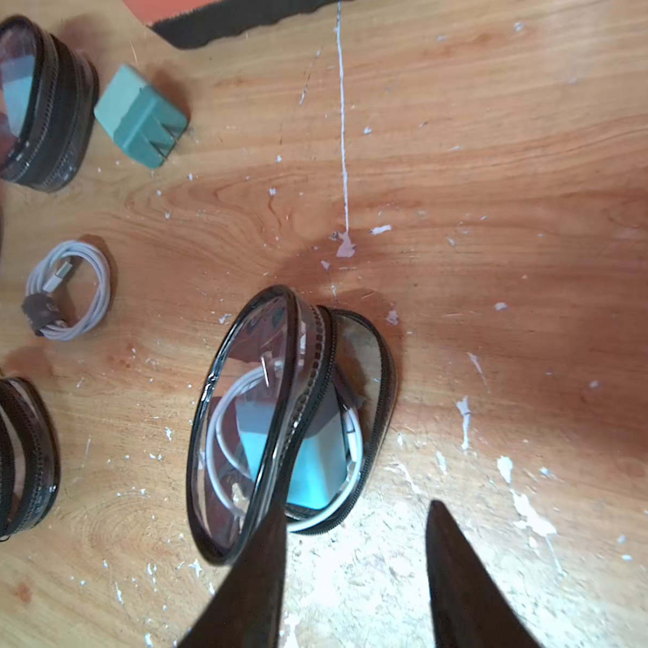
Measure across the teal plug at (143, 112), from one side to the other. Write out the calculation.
Physical span ≈ 4.0 cm
Edges: (115, 143), (160, 94)
Apparent span = √((160 - 115)² + (143 - 94)²) = 67 px
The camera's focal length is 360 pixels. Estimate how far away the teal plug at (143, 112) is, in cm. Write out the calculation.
Distance = focal length × physical span / apparent span = 360 × 4.0 / 67 = 21.5 cm
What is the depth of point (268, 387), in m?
0.138
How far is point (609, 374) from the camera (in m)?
0.149
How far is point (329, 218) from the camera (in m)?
0.198
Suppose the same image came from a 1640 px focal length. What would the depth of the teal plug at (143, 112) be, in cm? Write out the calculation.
Distance = focal length × physical span / apparent span = 1640 × 4.0 / 67 = 97.9 cm
